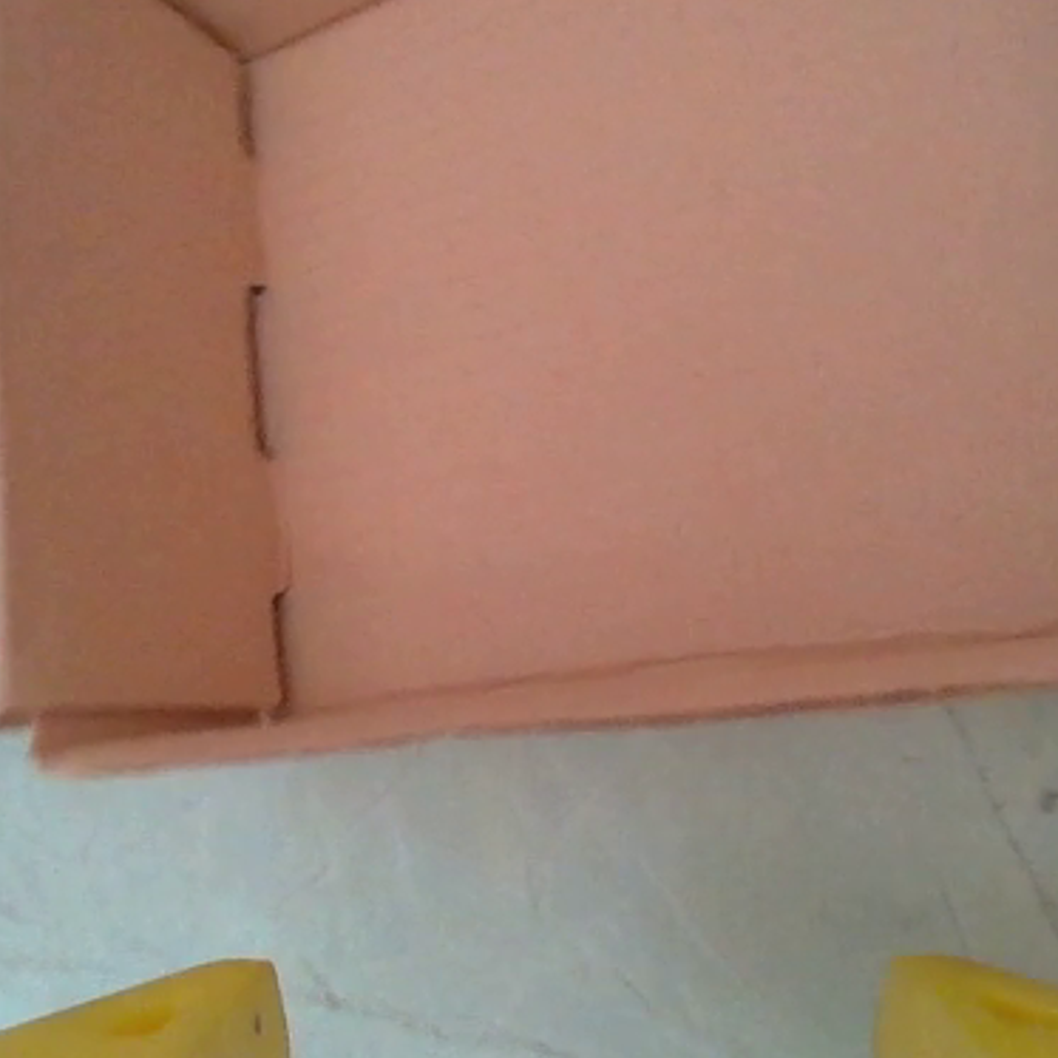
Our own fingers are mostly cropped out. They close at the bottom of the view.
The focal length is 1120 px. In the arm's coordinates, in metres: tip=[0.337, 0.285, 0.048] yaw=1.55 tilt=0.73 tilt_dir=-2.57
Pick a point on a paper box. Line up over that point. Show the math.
Paper box: at (716, 338)
Where the gripper would land: (720, 944)
Error right in the picture ≈ 0.003 m
Error up in the picture ≈ 0.069 m
Picture right, in the arm's axes = (cos(yaw), sin(yaw)) = (cos(1.55), sin(1.55)) = (0.021, 1.000)
Picture up, in the arm's axes = (-sin(yaw), cos(yaw)) = (-1.000, 0.021)
Move = error right × picture right + error up × picture up = 0.003 × (0.021, 1.000) + 0.069 × (-1.000, 0.021) = (-0.069, 0.004) m
New position = tip + move = (0.337, 0.285) + (-0.069, 0.004) = (0.268, 0.289) m
Length of the move = √((-0.069)² + 0.004²) = 0.069 m
Already lined up (within 0.02 m)? 0.069 ≥ 0.02, so no
